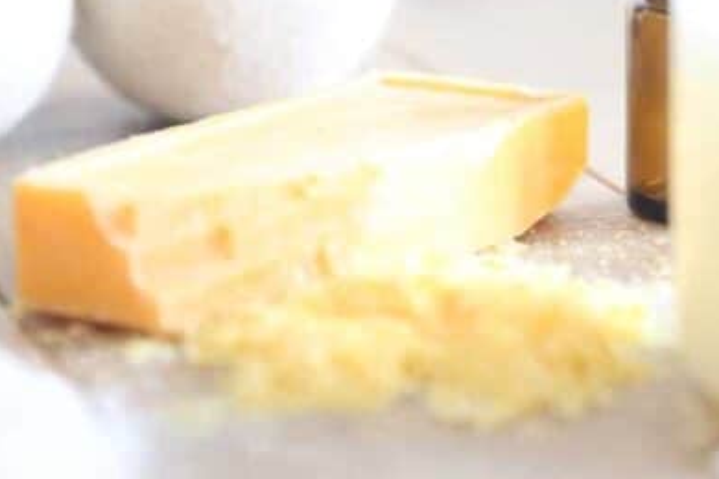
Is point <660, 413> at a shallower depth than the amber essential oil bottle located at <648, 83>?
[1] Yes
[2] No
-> [1] Yes
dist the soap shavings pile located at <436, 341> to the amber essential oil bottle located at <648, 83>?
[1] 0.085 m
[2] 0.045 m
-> [1] 0.085 m
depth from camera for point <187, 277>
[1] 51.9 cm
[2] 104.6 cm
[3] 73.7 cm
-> [1] 51.9 cm
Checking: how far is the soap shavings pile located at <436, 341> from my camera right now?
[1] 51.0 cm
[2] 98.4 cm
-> [1] 51.0 cm
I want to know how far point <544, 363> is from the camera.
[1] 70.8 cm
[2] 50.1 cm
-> [2] 50.1 cm
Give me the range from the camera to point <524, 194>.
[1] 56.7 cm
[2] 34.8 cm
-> [1] 56.7 cm
